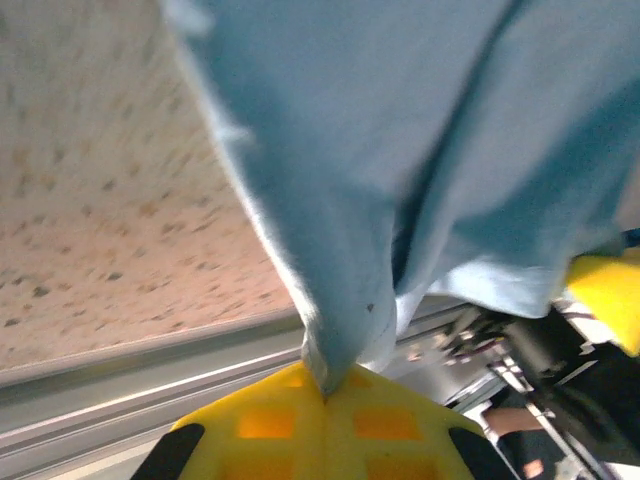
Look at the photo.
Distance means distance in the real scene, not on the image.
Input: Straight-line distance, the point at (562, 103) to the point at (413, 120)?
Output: about 6.4 centimeters
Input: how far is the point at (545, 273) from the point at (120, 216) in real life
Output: about 15.2 centimeters
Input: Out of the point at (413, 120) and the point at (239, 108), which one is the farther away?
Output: the point at (413, 120)
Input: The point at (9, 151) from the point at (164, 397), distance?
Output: about 13.6 centimeters
